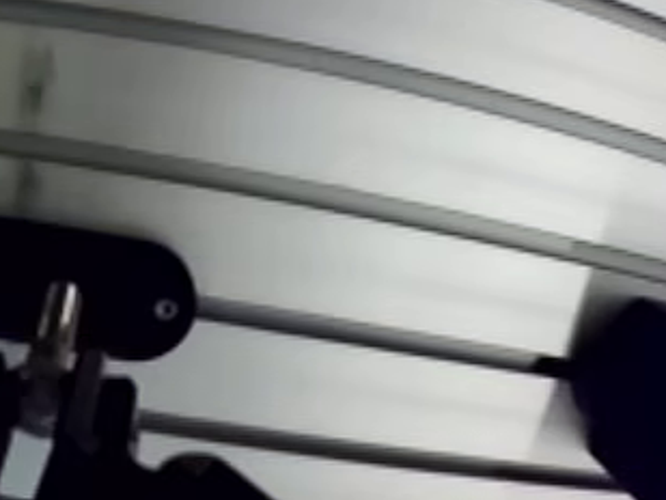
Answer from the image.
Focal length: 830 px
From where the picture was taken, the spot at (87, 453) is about 12.7 cm away.
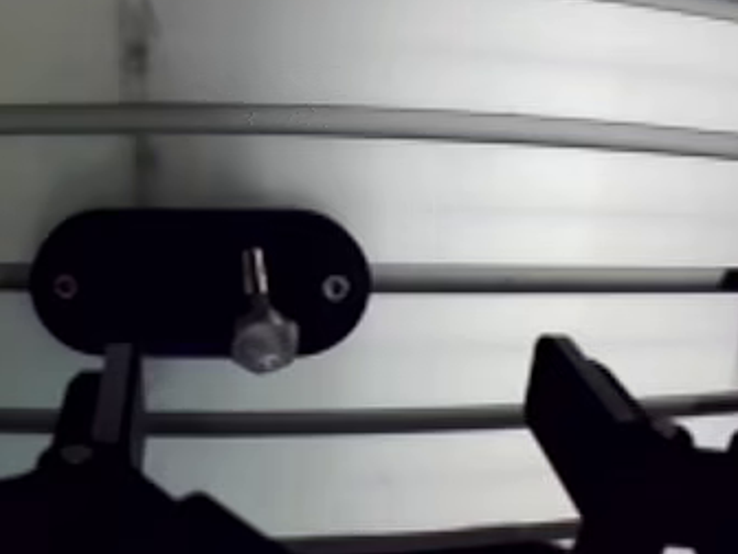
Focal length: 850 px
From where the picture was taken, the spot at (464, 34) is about 25.9 cm away.
